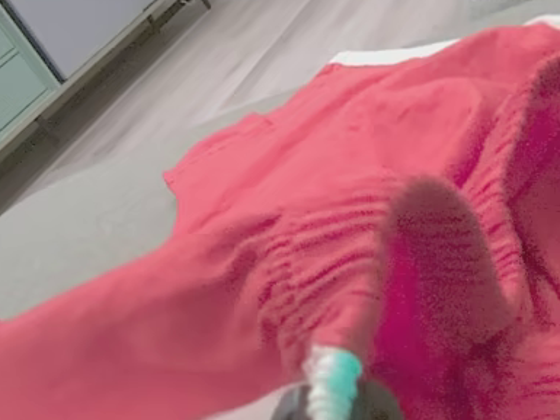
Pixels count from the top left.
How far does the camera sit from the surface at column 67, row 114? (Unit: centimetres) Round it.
287
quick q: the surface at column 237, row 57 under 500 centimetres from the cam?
yep
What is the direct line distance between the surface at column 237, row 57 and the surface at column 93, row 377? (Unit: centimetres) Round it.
220
